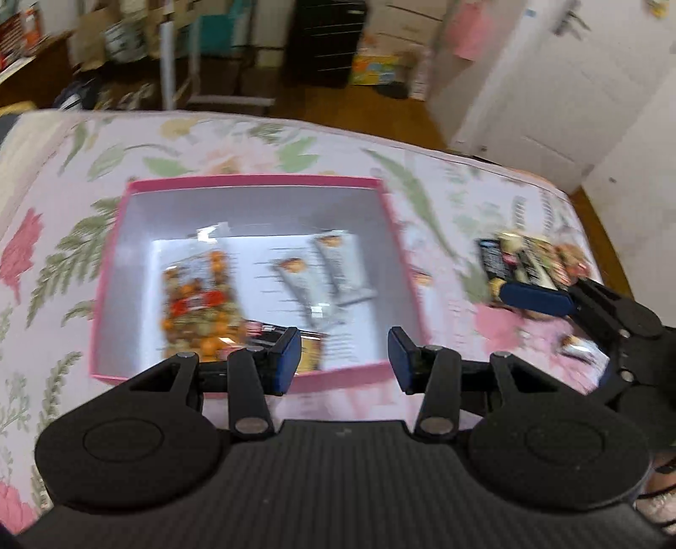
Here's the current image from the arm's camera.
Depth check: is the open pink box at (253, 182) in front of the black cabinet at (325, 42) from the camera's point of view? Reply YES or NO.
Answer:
YES
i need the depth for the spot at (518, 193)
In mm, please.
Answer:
It's roughly 611 millimetres from the lens.
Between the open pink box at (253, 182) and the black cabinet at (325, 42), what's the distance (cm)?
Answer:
Close to 137.2 centimetres.
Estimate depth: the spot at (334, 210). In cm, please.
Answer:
Estimated at 38.3 centimetres.
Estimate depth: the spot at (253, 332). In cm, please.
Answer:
Looks like 32.2 centimetres.
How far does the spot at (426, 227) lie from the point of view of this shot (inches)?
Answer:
The depth is 18.8 inches.
